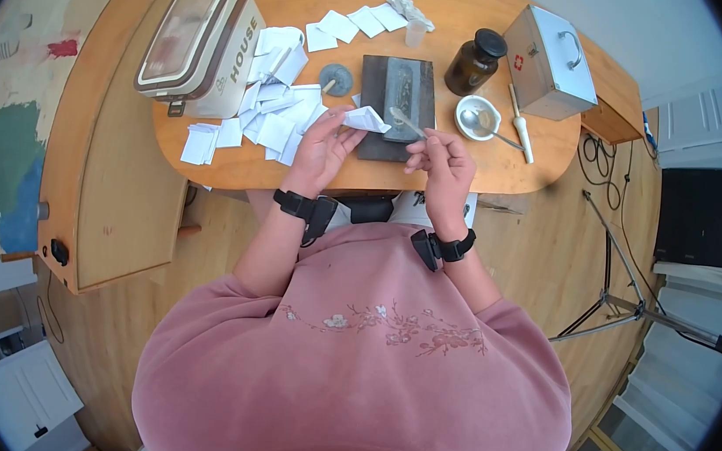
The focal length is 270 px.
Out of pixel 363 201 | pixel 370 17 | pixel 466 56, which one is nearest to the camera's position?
pixel 466 56

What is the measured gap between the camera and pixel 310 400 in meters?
0.186

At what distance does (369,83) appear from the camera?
0.473 metres

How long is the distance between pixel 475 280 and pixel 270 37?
2.060 ft

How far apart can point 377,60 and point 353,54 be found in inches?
2.74

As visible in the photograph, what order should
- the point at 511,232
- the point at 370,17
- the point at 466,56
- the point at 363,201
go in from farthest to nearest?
the point at 511,232, the point at 363,201, the point at 370,17, the point at 466,56

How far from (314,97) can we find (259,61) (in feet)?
0.520

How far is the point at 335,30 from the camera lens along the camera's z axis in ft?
1.618

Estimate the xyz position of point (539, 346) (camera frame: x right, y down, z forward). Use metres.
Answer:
(0.260, 0.177, 0.299)

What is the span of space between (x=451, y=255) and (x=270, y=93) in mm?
460

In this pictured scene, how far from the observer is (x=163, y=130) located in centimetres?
50.1

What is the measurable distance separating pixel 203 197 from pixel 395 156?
1.076 m

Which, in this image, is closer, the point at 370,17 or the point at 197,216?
the point at 370,17

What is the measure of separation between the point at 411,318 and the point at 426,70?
462mm

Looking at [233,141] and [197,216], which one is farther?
[197,216]

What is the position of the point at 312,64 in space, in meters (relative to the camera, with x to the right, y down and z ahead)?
(-0.104, -0.352, 0.504)

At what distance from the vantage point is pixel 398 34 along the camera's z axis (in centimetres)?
49.6

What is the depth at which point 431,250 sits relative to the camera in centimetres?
42.3

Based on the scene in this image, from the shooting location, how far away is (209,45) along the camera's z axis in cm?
31.8

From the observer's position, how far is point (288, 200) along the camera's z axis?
16.44 inches

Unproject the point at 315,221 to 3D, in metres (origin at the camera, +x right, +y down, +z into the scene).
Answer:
(-0.073, -0.007, 0.434)

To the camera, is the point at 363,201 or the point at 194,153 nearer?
the point at 194,153

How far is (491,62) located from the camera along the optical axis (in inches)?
15.32
